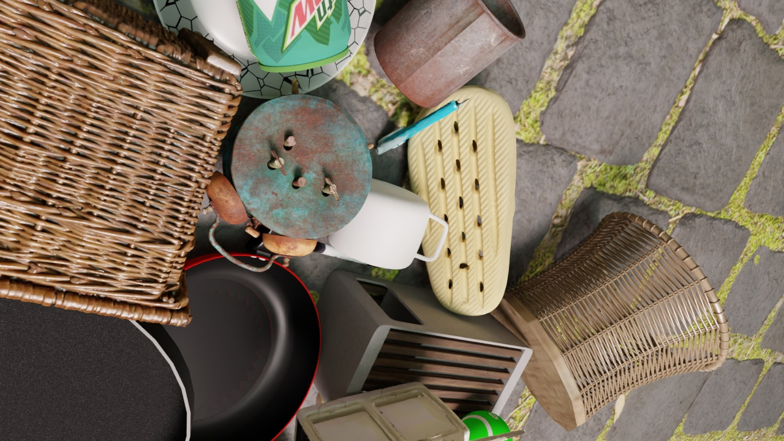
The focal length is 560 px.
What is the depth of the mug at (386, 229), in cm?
56.3
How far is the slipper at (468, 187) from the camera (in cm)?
61.7
